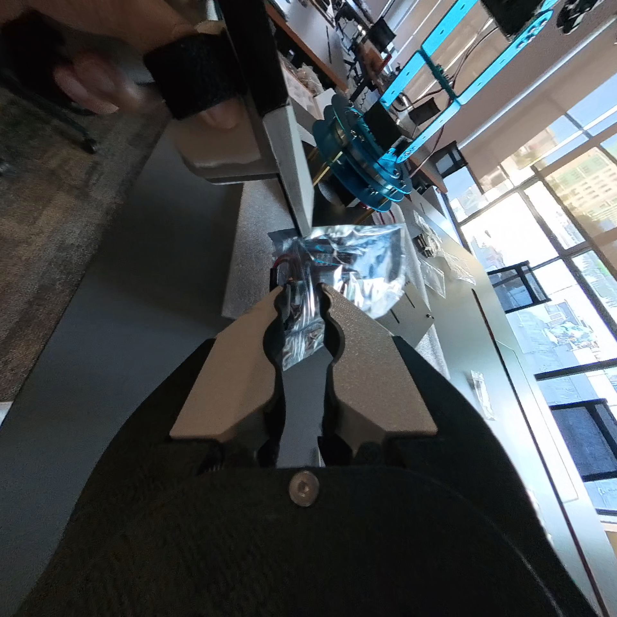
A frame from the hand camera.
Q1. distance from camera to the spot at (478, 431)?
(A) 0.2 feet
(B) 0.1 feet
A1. A

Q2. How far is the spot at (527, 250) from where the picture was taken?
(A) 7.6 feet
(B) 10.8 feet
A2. B

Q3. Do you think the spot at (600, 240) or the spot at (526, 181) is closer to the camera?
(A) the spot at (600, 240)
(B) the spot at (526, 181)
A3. A

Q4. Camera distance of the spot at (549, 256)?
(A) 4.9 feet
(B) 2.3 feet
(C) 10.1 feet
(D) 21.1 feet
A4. C

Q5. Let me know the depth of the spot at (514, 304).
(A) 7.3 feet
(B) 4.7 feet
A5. A

